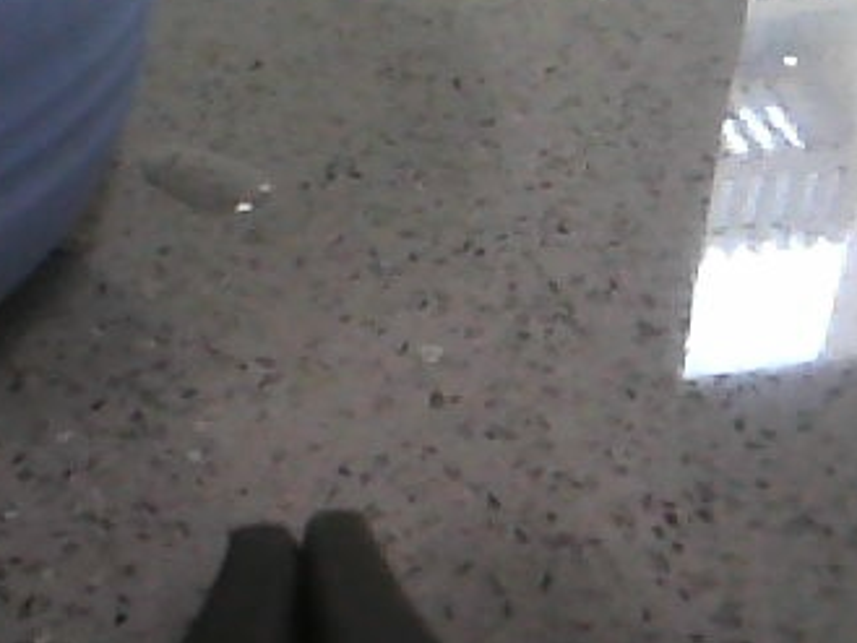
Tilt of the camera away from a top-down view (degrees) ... 51
